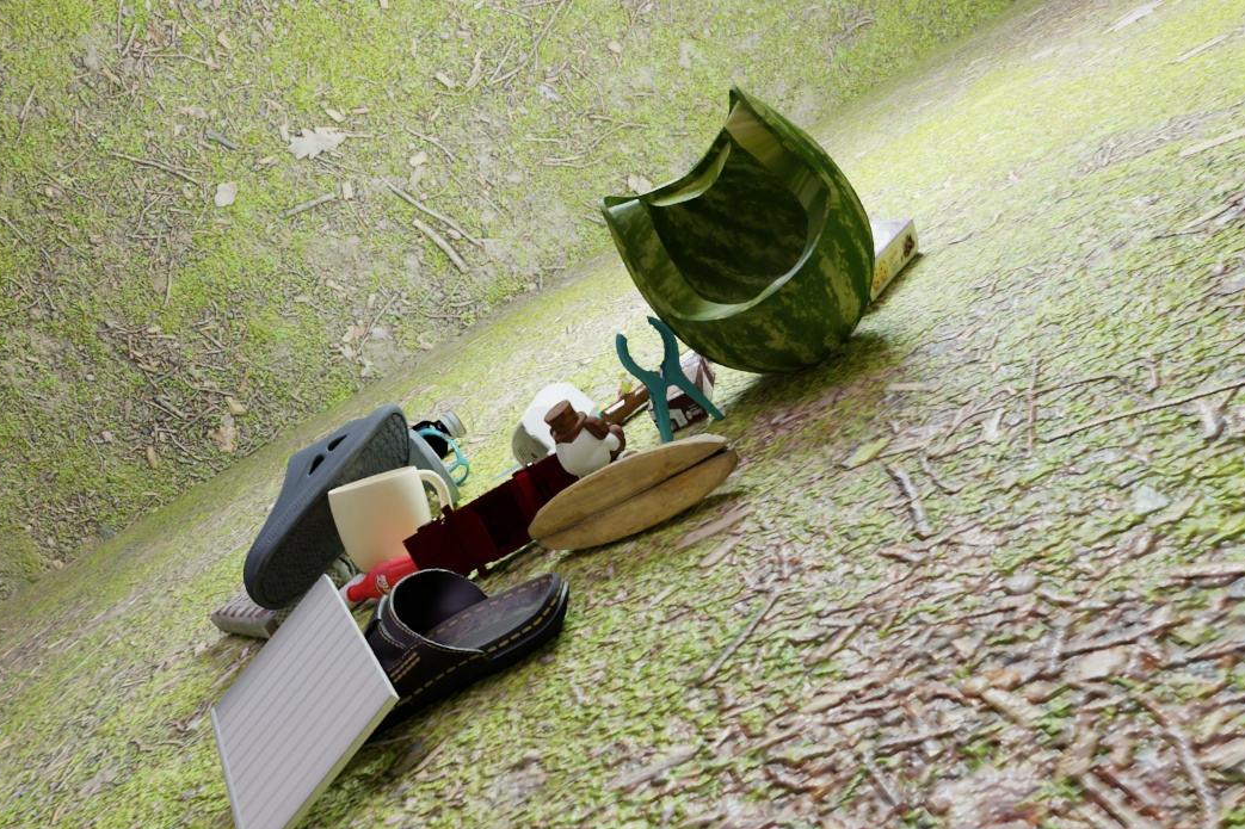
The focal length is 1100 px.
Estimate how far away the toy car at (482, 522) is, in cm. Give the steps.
Edges: (418, 569), (561, 466)
True size parallel to the image plane: about 15.8 cm
Size in the image = sqrt((561 - 418)^2 + (569 - 466)^2) = 176 px
Distance from the camera = focal length * true size / size in the image = 1100 * 15.8 / 176 = 98.8 cm
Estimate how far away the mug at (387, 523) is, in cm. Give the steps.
Edges: (338, 534), (450, 492)
True size parallel to the image plane: about 12.4 cm
Size in the image = sqrt((450 - 338)^2 + (534 - 492)^2) = 120 px
Distance from the camera = focal length * true size / size in the image = 1100 * 12.4 / 120 = 113.7 cm
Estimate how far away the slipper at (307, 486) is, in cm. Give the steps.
Edges: (395, 404), (251, 600)
True size parallel to the image plane: about 26.6 cm
Size in the image = sqrt((395 - 251)^2 + (600 - 404)^2) = 243 px
Distance from the camera = focal length * true size / size in the image = 1100 * 26.6 / 243 = 120.4 cm
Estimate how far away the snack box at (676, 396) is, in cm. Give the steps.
Edges: (711, 368), (671, 437)
True size parallel to the image plane: about 8.2 cm
Size in the image = sqrt((711 - 671)^2 + (437 - 368)^2) = 80 px
Distance from the camera = focal length * true size / size in the image = 1100 * 8.2 / 80 = 112.8 cm
